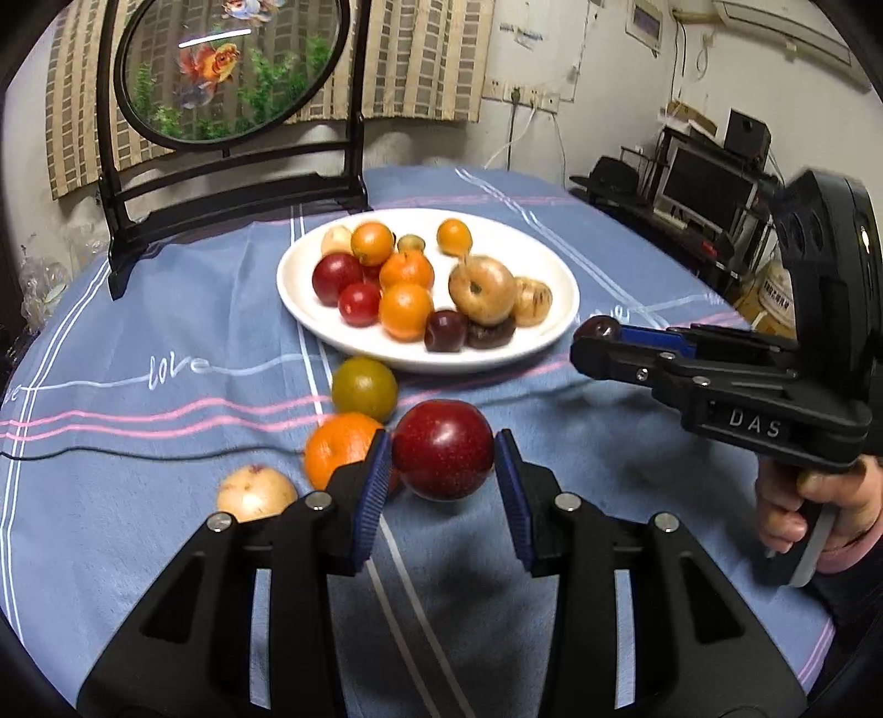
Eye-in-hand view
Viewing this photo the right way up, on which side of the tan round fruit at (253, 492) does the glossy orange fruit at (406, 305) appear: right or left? Right
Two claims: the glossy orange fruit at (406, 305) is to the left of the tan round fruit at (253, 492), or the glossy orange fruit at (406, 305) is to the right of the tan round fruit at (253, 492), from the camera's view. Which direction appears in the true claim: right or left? Right
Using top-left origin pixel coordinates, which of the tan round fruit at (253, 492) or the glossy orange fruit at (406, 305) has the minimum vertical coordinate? The glossy orange fruit
